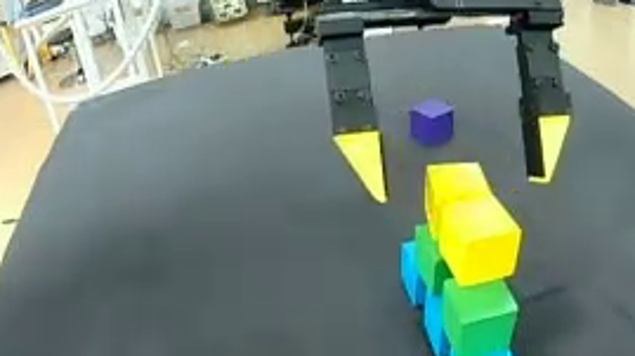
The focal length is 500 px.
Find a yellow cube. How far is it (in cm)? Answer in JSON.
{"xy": [480, 232], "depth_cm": 22.6}
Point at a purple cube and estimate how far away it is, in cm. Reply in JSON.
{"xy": [433, 119], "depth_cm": 43.8}
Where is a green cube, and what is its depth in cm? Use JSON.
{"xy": [480, 314], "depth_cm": 22.8}
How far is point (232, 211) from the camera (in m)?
0.40
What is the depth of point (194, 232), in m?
0.38
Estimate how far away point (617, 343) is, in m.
0.28
